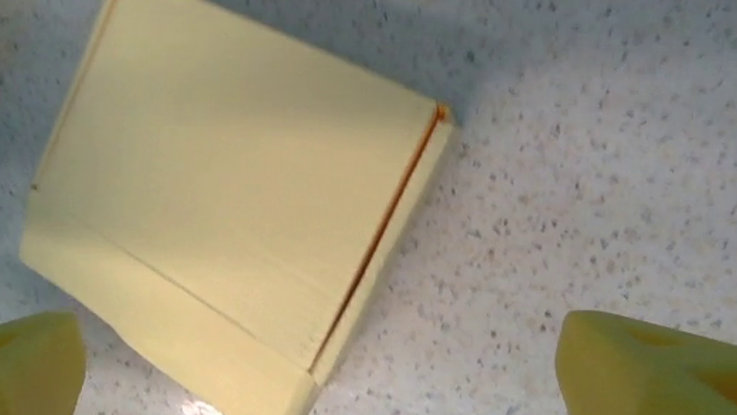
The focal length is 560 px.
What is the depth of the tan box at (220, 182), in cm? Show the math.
Actual size ~ 13.8 cm
Edge pixels: (136, 351), (292, 39)
Size in the image = sqrt((292 - 136)**2 + (351 - 39)**2) = 349 px
Depth = focal length * actual size / size in the image = 560 * 13.8 / 349 = 22.1 cm
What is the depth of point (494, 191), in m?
0.21
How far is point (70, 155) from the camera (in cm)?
23.2
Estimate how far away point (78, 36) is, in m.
0.29
